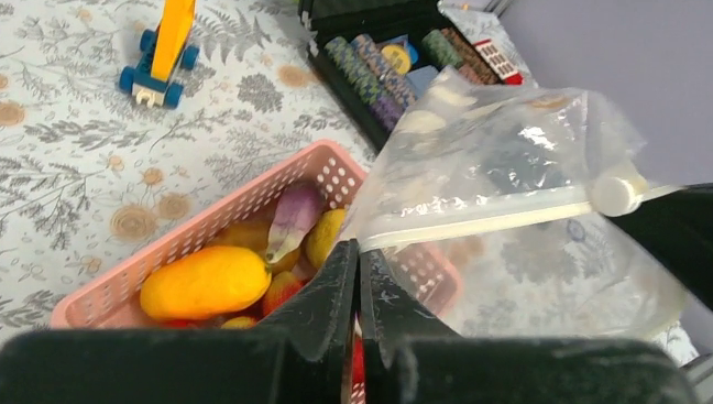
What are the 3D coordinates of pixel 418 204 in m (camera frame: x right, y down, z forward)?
(0.021, 0.001, 0.157)

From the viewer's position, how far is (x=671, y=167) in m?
0.73

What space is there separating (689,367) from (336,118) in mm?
620

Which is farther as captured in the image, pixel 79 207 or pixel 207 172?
pixel 207 172

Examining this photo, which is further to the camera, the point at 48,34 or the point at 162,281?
the point at 48,34

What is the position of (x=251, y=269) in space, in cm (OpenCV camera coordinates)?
(-8.0, 5.1, 36.2)

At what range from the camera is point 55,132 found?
18.12 inches

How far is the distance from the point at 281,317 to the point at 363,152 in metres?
0.54

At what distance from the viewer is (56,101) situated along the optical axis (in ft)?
1.56

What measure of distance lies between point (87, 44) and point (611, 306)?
56.2cm

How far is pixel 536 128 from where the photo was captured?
0.19 meters

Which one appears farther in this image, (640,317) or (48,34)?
(48,34)

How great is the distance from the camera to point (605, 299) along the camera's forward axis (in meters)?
0.23

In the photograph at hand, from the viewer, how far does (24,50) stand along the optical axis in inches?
19.20

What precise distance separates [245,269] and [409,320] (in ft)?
0.95

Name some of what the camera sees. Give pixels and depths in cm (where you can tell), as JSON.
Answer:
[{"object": "white slider", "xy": [616, 192]}, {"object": "zipper", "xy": [491, 221], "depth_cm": 15.9}]

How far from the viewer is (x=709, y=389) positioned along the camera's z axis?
66.6 centimetres

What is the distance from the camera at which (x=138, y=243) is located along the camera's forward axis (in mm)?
442
